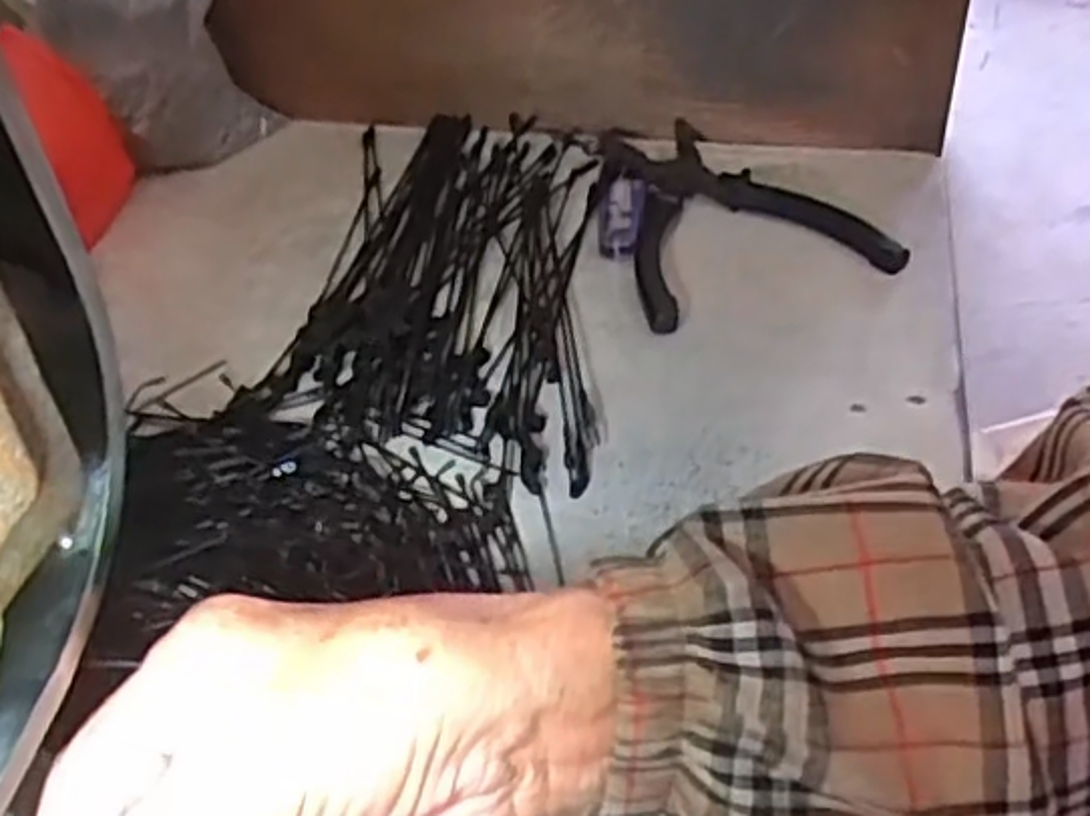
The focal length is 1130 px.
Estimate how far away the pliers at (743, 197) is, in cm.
56.6
